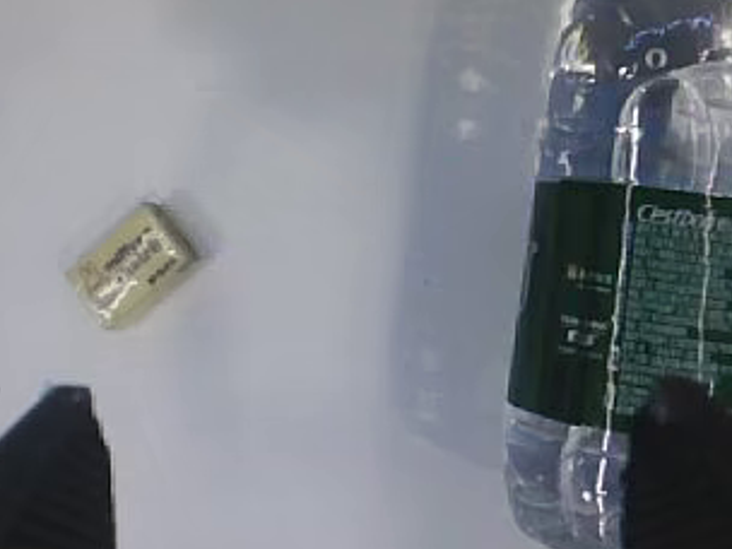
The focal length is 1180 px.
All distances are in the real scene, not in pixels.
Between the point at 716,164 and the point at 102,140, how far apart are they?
18.2 cm

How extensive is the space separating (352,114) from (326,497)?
107mm

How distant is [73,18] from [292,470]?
0.149 metres

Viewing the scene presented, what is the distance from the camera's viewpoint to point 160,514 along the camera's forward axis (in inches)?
13.70

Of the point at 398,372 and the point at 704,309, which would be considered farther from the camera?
the point at 398,372

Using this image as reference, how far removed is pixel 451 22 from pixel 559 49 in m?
0.046

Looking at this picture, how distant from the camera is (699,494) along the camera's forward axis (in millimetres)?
97

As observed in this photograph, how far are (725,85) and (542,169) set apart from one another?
0.154ft

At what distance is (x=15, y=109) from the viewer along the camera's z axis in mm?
357

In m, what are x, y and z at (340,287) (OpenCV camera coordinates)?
(-0.007, 0.004, 0.333)

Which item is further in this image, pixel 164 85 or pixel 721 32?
pixel 164 85

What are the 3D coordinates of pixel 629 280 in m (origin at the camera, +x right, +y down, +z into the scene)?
(0.057, 0.001, 0.257)

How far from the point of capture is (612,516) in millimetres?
260

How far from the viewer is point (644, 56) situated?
26.0cm

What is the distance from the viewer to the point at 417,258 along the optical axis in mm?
328

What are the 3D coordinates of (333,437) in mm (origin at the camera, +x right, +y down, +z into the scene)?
(-9, 45, 335)

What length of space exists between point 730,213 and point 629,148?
26 millimetres

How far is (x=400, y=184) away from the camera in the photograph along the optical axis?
32.8 cm

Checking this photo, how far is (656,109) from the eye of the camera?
0.257 m

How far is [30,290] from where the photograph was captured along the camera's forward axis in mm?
357

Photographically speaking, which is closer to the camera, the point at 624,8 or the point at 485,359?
the point at 624,8
